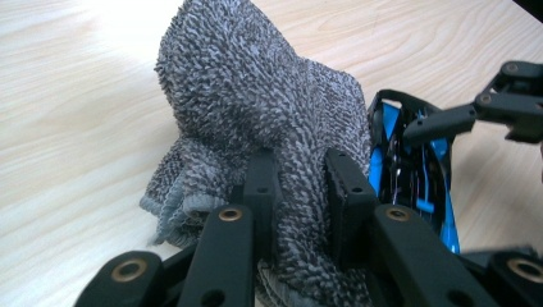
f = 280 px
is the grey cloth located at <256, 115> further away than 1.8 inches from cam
Yes.
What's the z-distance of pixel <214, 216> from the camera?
2.5 inches.
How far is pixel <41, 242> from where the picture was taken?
5.2 inches.
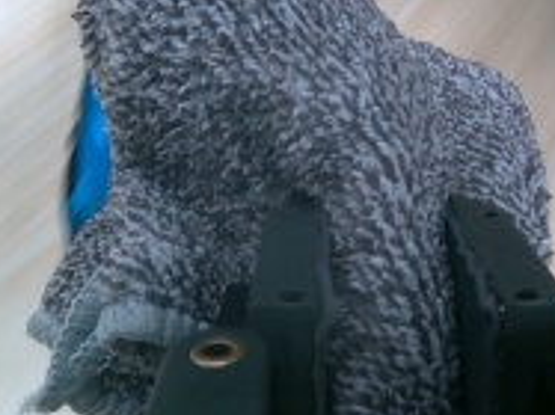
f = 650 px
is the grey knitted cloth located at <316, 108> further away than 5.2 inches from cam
No.
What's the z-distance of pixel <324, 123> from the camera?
3.1 inches.
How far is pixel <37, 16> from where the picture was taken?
9.5 inches.
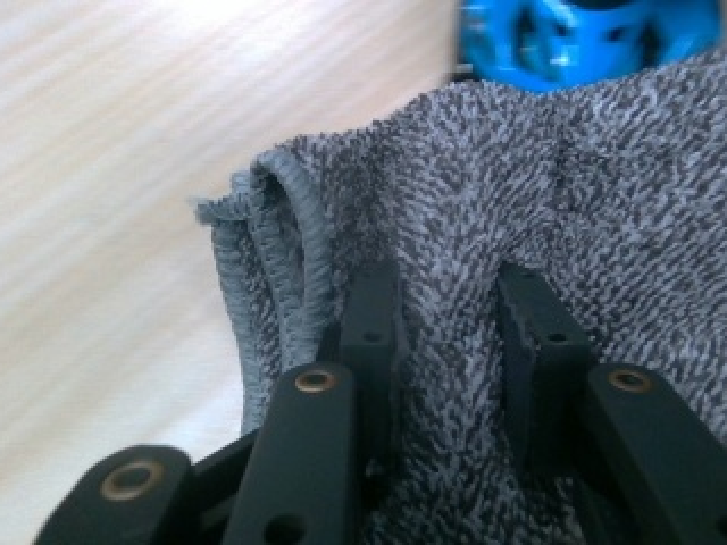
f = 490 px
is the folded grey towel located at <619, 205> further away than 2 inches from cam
Yes.
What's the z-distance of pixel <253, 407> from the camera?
4.2 inches.
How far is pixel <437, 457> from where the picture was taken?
3.1 inches.
